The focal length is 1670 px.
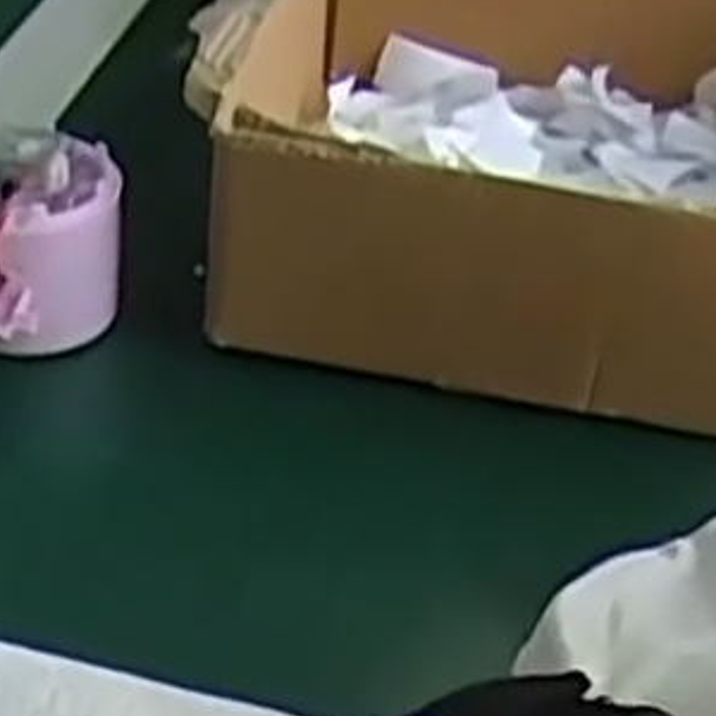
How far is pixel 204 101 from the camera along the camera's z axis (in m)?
0.48

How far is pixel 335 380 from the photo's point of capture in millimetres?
491

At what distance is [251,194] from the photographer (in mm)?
462

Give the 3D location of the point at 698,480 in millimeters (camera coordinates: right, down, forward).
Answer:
(96, 35, 480)

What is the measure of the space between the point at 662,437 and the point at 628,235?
0.07 metres

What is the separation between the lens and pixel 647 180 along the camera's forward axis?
56.4 cm

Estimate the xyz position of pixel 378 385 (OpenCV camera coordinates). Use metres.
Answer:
(0.006, 0.008, 0.490)

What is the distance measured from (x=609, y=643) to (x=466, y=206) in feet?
0.57

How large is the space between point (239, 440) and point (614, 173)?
16.6cm

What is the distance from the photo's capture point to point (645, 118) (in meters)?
0.59

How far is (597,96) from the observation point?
58.6cm

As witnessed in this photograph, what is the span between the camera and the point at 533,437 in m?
0.49

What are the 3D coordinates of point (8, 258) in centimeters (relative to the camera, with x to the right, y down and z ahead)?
(-9.9, -2.8, 46.6)

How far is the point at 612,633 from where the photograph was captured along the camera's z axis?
1.007 ft

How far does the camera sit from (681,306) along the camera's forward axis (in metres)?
0.46
